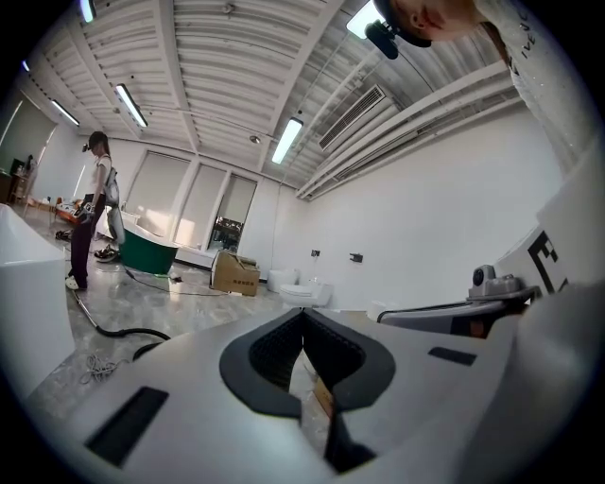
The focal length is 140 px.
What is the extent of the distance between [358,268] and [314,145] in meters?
2.273

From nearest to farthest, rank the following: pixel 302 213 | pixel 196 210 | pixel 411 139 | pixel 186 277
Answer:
pixel 411 139 → pixel 186 277 → pixel 196 210 → pixel 302 213

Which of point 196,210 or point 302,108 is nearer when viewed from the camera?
point 302,108

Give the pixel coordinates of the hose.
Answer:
[118,334]

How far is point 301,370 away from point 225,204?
3.716 metres

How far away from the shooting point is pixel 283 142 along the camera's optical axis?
2008 mm

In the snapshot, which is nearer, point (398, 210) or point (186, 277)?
point (398, 210)

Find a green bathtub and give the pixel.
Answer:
[146,255]

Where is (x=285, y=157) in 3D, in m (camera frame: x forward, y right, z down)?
(2.870, -0.336, -1.821)

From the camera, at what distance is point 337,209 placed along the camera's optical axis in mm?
2684

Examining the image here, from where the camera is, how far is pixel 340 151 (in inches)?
81.42

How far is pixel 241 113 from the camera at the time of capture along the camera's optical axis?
182.6cm

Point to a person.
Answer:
[92,208]

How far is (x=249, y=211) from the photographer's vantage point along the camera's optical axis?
3506 millimetres

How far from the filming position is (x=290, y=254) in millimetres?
3826

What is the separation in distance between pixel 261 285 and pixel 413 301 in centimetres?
295.9

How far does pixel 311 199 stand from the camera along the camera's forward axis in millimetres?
3824

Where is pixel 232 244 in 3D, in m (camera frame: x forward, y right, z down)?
(3.446, -1.773, 0.111)

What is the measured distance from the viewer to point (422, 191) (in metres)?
1.276

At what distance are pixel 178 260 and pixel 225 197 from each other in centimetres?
197.4
